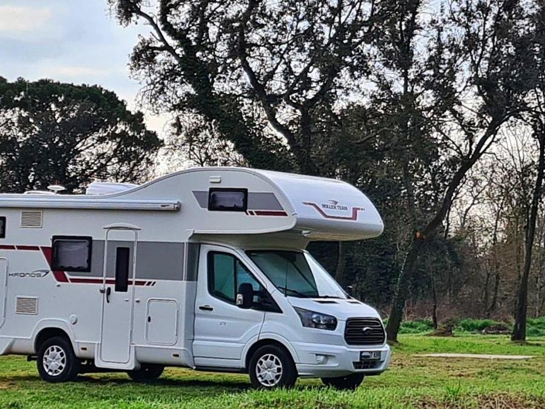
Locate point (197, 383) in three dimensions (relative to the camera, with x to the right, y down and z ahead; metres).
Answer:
(-1.03, 2.45, 13.77)

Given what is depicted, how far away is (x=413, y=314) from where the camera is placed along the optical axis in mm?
43641

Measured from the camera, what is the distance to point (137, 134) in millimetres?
39323

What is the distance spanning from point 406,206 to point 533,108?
4.49 m

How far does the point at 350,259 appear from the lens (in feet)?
116

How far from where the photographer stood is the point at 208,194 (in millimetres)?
12652

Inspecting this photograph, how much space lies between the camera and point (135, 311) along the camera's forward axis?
1290cm

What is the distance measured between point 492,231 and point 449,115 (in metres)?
19.5

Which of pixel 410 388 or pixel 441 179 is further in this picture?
pixel 441 179

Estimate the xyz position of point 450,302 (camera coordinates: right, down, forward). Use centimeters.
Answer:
(782, 429, 4412)

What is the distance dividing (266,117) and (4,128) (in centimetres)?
1471

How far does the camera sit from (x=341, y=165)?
84.0 feet

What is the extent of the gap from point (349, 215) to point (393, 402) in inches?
164

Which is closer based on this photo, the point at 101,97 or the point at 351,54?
the point at 351,54

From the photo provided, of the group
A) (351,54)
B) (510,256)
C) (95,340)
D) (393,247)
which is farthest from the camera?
(510,256)

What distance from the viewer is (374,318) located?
40.9 ft

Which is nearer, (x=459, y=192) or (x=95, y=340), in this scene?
(x=95, y=340)

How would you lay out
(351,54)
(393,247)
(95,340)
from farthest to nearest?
(393,247) > (351,54) > (95,340)

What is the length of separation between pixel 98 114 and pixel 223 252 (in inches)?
1071

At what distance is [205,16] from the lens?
84.5ft

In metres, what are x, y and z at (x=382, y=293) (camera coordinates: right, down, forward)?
(4.07, 3.29, 37.17)

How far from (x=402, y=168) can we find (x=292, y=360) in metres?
14.7

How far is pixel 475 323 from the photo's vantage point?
39024 millimetres
